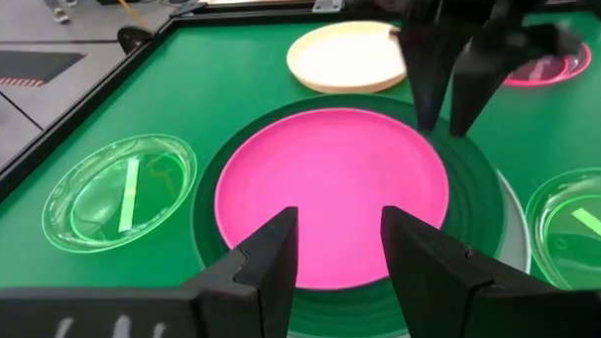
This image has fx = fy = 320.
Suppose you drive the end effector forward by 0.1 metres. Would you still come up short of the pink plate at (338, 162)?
yes
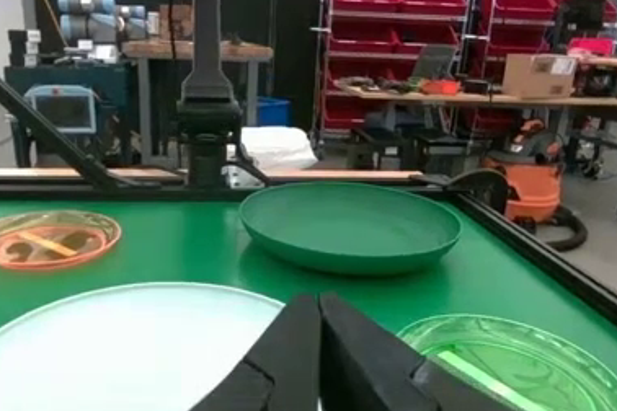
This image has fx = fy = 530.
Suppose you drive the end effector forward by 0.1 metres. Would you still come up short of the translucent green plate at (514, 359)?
yes
